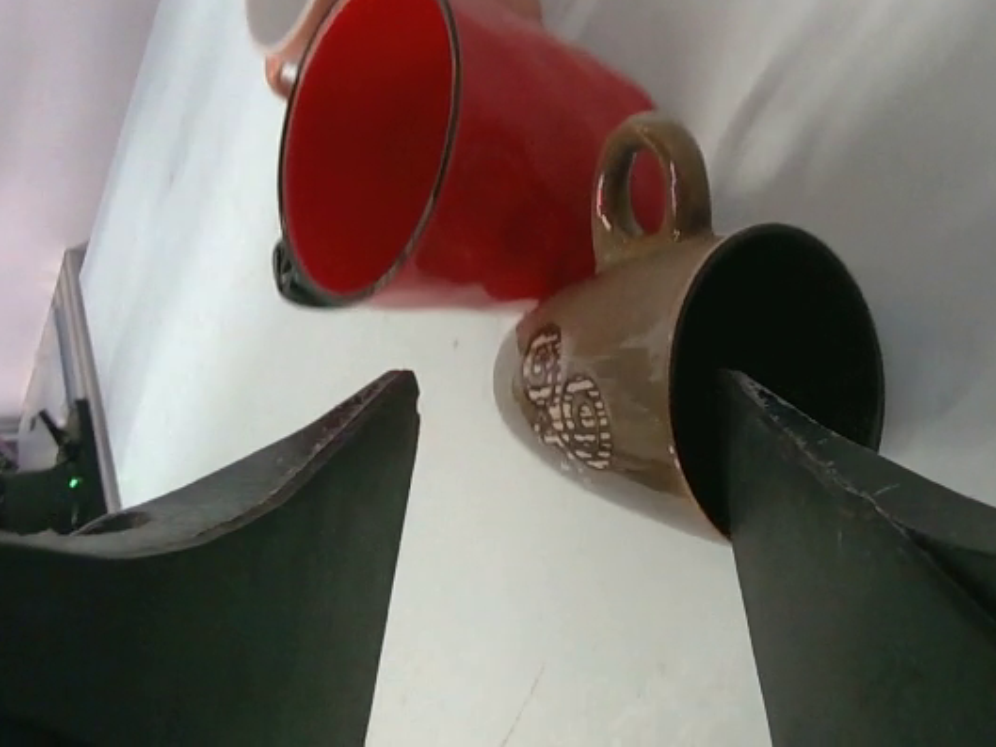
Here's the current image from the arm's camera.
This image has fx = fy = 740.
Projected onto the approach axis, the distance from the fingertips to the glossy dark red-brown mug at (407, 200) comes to eighty-one millimetres.
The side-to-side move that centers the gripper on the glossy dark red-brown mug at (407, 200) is forty-seven millimetres to the left.
